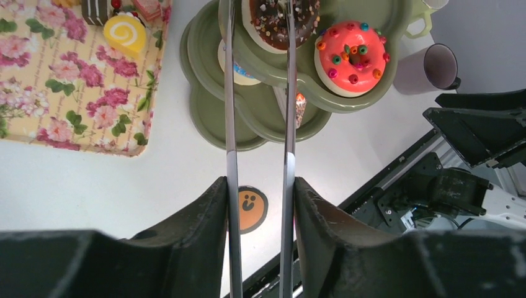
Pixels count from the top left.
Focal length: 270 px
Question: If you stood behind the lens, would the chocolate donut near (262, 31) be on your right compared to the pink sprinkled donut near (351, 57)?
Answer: No

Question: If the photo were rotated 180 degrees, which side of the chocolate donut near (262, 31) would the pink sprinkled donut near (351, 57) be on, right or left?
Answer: Left

